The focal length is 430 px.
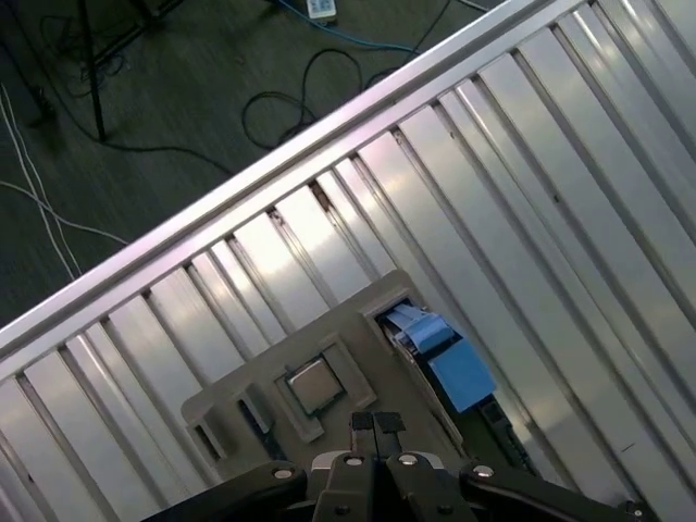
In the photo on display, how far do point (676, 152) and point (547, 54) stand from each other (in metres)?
0.135

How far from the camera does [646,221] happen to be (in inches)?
13.83

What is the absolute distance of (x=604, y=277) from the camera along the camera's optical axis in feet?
1.156

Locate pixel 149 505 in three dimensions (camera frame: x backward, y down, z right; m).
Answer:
(-0.340, 0.191, -0.156)

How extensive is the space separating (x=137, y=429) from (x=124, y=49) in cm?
121.0

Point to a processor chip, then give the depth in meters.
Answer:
(317, 383), 0.326 meters

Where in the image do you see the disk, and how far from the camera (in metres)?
(451, 364), 0.187 metres

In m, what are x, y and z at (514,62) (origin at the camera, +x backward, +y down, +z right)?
(-0.355, -0.169, 0.140)

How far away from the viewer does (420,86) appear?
356 millimetres

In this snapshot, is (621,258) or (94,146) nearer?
(621,258)

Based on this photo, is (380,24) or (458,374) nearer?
(458,374)

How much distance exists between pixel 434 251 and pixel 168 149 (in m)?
1.059

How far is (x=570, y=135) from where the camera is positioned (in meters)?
0.355

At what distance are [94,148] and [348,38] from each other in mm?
773

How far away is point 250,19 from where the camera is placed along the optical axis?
1.197m

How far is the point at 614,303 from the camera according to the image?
1.146 ft

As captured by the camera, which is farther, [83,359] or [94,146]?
[94,146]

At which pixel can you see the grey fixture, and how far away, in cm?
[327,338], 32.8 cm

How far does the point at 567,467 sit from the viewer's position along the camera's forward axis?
34.4 cm

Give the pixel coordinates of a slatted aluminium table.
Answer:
(566, 218)

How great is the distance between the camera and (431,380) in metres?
0.191
